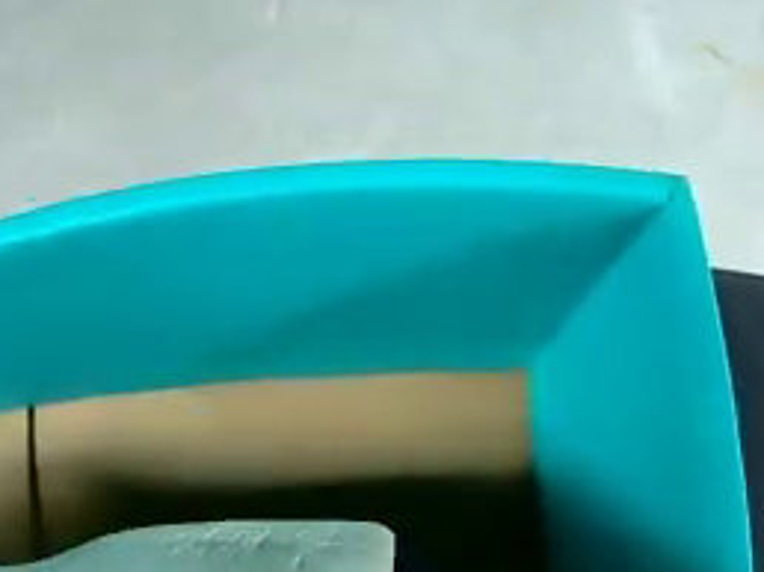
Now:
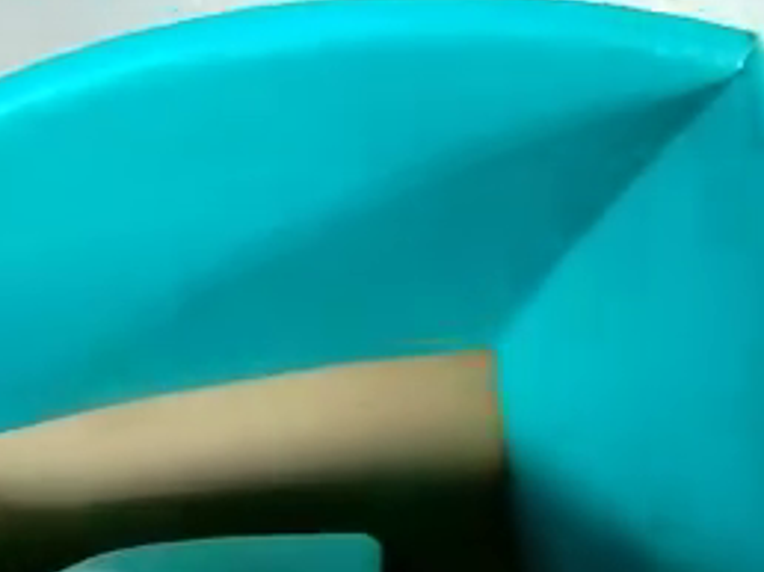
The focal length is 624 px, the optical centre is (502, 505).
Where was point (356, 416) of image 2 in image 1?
[419, 412]
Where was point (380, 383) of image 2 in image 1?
[439, 390]
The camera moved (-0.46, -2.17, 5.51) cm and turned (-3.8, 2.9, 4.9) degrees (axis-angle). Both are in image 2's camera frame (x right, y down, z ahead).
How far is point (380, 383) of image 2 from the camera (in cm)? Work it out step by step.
Match in image 1: (439, 390)
Lens distortion: small
Without the rotation = (439, 390) rotated by (3.8, -2.9, -4.9) degrees = (394, 353)
Shift in y = 353 - 383 = -30 px
Pixels from centre = 353 - 505 = -152 px
Depth = (focal length * move down - pixels from centre * move ahead) / shift = (624 * (-2.17) - (-152) * 5.51) / (-30) = (-1354.08 - (-837.52)) / (-30) = -516.56 / (-30) = 17.2 cm
